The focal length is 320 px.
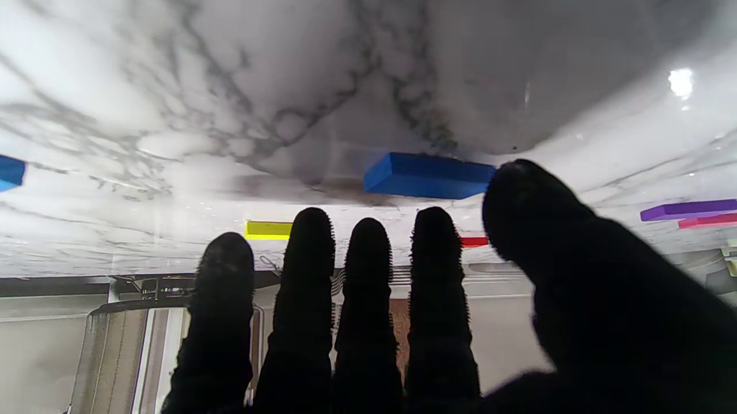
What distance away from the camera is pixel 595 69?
61mm

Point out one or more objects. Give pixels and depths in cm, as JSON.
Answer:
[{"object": "dark blue domino", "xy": [428, 176], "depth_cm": 10.0}]

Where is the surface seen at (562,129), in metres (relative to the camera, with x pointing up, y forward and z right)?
(0.023, 0.087, 0.056)

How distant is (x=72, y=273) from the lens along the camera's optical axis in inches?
16.12

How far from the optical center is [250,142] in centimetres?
8.3

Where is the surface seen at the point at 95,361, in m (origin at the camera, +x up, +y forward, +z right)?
(-0.236, 0.484, -0.412)

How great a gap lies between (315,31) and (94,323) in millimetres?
655

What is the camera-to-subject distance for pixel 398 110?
7.2 cm

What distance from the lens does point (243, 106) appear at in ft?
0.218

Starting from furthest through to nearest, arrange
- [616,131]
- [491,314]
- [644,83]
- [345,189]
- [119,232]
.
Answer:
[491,314], [119,232], [345,189], [616,131], [644,83]

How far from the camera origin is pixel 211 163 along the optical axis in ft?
0.310

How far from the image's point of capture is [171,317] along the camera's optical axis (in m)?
0.525

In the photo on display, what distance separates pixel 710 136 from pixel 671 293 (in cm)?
9.1

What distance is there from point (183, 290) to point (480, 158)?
0.579 m

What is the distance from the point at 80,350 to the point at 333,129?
0.641 meters

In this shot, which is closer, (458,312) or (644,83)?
(644,83)

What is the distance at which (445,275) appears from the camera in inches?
4.18

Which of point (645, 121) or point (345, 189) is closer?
point (645, 121)
